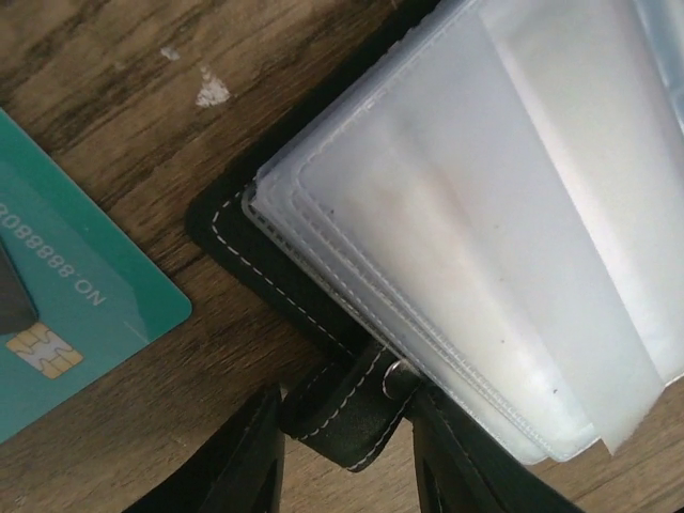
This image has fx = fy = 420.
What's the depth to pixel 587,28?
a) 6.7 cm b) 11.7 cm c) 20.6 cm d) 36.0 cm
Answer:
a)
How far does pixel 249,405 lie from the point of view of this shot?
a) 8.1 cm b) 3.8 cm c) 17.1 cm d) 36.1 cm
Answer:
a)
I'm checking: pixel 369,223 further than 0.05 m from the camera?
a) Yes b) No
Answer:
a)
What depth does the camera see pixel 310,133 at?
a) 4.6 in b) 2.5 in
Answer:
b)
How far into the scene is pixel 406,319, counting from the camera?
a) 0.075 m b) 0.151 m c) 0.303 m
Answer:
a)
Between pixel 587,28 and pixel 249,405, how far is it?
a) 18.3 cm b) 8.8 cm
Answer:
b)
